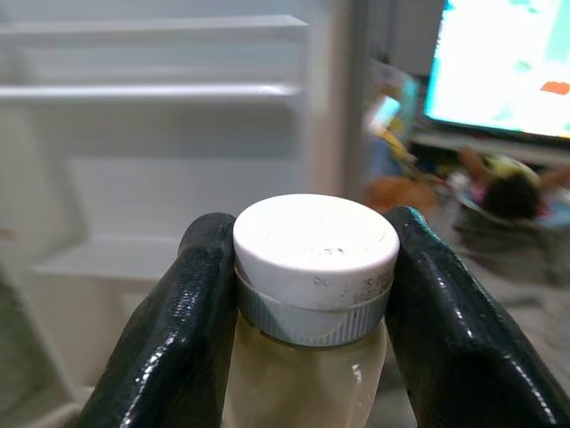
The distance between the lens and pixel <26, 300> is 0.449 m.
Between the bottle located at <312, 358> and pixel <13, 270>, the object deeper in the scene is pixel <13, 270>.
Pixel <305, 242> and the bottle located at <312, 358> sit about 0.024 m from each other.
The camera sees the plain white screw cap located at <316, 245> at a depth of 0.074 m.
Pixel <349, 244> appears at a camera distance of 0.075 m.
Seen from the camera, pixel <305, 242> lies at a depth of 0.074 m.
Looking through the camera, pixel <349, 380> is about 0.083 m away.
